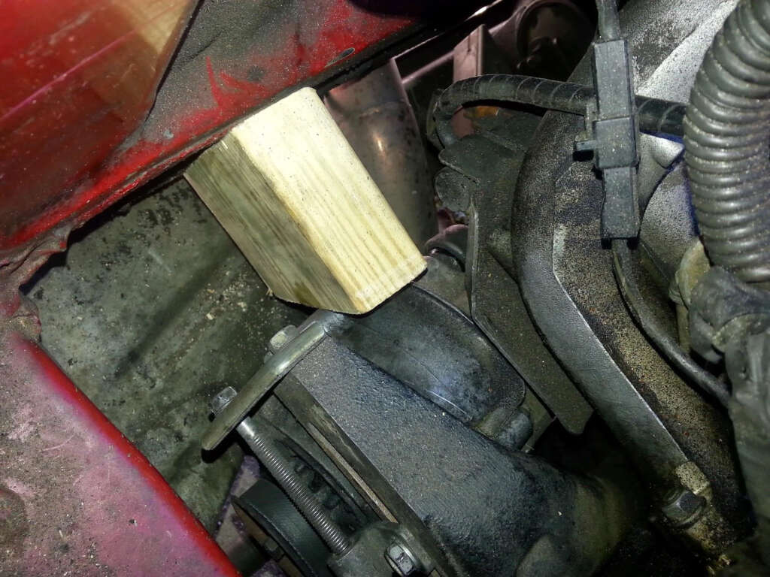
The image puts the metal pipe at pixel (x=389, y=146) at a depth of 43.2 cm.
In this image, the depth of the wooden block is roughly 30.6 cm.
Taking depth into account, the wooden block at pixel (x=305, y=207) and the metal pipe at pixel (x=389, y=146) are 13.8 cm apart.
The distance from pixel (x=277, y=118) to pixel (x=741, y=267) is 16.3 cm.
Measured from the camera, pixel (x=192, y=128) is 30.4 cm away.
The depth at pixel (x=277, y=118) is 30.1 cm.
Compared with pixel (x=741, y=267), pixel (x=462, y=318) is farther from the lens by 9.9 cm.
